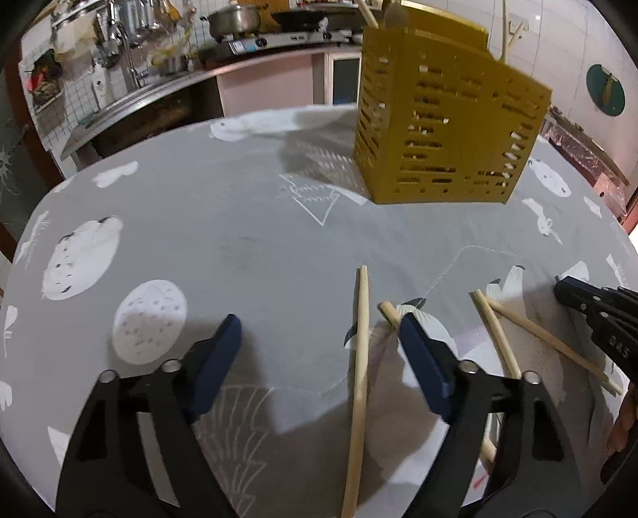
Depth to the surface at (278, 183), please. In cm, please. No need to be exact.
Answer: It's about 19 cm away.
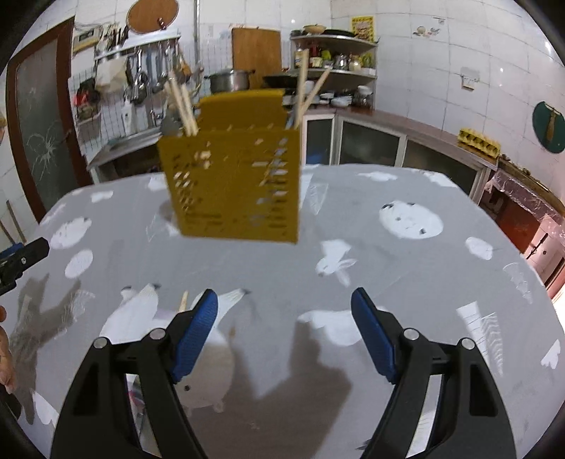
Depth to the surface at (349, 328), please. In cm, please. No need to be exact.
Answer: It's about 17 cm away.
